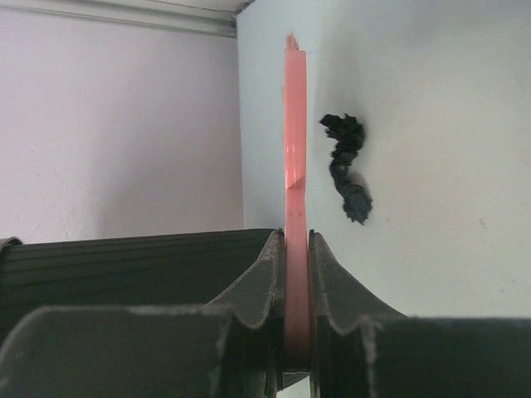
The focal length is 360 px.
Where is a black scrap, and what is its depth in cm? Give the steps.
Location: (344, 128)
Endpoints: (340, 117), (362, 224)
Apparent size = √((362 - 340)² + (224 - 117)²) = 109 px
True size ≈ 8.6 cm
Distance = focal length · true size / apparent size = 360 · 8.6 / 109 = 28.4 cm
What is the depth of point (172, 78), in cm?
51.8
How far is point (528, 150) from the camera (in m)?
0.17
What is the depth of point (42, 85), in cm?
44.5
